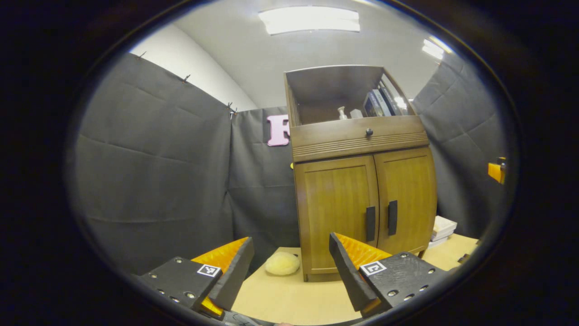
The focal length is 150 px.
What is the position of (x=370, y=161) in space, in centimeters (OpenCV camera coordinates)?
(23.8, -1.2, 37.5)

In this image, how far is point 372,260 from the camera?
2.51 inches

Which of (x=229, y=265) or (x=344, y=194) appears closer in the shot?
(x=229, y=265)

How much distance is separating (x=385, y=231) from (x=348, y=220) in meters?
0.139

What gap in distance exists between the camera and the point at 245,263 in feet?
0.284

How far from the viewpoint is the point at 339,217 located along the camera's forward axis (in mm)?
370

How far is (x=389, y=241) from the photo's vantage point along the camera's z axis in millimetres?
315

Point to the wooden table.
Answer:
(290, 298)

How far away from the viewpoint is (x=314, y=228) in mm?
375

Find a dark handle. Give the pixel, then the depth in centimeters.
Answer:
(370, 223), 33.3 centimeters

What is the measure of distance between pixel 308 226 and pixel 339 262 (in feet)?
1.051

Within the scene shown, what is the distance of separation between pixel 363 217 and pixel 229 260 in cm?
39.4

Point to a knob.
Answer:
(369,132)

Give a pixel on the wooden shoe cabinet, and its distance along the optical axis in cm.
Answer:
[362, 181], 37.4 cm

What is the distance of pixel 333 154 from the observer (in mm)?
392

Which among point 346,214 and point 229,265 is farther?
point 346,214

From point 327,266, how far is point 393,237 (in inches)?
9.32

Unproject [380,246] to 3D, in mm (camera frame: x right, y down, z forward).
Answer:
(288, 290, 320)

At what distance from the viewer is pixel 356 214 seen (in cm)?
36.2

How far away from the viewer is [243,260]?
83 mm
